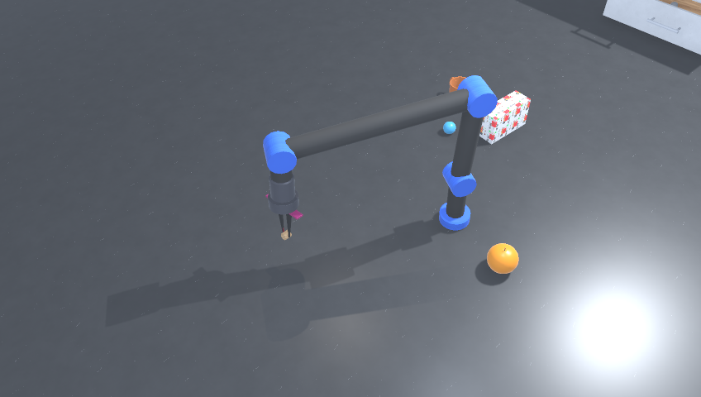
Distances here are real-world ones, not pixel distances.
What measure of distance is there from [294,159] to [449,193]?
47.5 centimetres

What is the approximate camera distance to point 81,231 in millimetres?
1582

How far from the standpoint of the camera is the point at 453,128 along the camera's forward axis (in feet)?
5.684

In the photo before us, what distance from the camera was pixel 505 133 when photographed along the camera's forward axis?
67.89 inches

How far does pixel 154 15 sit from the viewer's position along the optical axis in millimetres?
2486

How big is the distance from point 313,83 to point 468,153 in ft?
3.035

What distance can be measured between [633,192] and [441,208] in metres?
0.584

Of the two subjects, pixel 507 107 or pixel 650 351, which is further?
pixel 507 107

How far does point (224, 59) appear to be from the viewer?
217.5 cm

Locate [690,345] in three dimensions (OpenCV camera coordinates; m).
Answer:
(0.804, 0.347, 1.206)

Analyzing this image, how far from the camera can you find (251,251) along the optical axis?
1484 millimetres

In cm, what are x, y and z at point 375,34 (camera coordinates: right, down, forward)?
(11.0, -71.6, 222.7)

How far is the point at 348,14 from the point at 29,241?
1.595 m

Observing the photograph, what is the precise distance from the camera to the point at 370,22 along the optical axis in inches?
90.37

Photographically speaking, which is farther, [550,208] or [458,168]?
[550,208]

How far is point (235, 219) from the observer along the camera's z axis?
1.569 metres

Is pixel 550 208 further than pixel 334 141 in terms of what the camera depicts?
Yes

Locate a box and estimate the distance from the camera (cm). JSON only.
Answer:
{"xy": [505, 117], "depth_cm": 165.8}
